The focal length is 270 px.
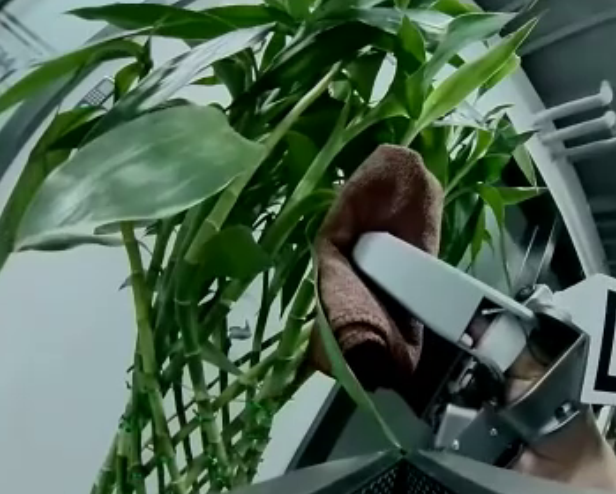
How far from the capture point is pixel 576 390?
64 millimetres

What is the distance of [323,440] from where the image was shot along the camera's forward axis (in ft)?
2.126

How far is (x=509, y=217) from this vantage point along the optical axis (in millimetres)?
1202

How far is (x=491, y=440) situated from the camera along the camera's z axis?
88 mm

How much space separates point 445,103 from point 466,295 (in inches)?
9.15

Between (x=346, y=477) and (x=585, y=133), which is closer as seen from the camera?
(x=346, y=477)

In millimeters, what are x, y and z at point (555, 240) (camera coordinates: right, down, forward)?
(1367, -133, 1124)

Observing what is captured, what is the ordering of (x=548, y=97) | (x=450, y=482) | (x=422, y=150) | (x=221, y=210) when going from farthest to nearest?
(x=548, y=97) > (x=422, y=150) > (x=221, y=210) > (x=450, y=482)

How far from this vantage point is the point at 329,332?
132 millimetres

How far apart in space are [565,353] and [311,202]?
0.213m

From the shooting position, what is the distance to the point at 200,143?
0.462 ft

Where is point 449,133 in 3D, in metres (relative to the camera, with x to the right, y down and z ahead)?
(0.148, -0.138, 0.277)

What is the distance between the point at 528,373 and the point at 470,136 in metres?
0.356

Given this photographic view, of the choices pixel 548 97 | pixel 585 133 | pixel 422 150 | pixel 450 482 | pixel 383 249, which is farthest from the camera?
pixel 548 97

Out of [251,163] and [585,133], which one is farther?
[585,133]

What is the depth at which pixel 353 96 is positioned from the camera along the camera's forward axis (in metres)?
0.289

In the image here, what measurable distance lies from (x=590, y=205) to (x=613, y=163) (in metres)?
0.465

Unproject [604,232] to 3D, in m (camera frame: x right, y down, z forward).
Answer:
(2.491, -0.352, 1.458)

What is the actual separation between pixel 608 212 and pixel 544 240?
45.45 inches

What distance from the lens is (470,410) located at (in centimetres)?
10.1

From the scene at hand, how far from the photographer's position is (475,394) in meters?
0.109

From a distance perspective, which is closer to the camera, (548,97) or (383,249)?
(383,249)

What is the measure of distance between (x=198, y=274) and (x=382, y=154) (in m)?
0.165
